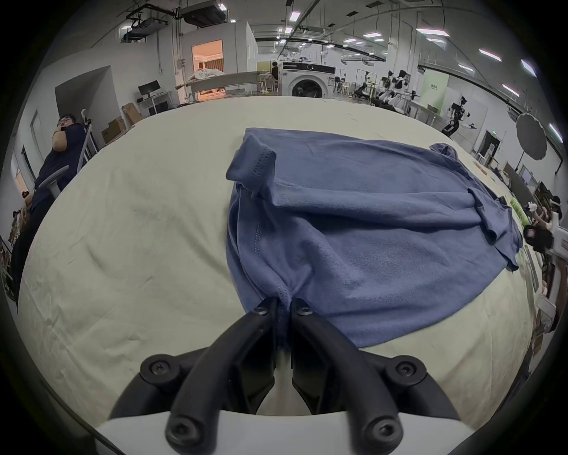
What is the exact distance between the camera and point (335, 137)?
0.788 ft

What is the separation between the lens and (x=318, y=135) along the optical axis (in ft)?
0.786

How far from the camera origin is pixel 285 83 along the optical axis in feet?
4.497

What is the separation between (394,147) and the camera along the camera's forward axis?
0.235 meters

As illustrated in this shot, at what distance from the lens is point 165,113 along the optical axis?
21.48 inches

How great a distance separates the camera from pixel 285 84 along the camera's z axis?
1381 mm
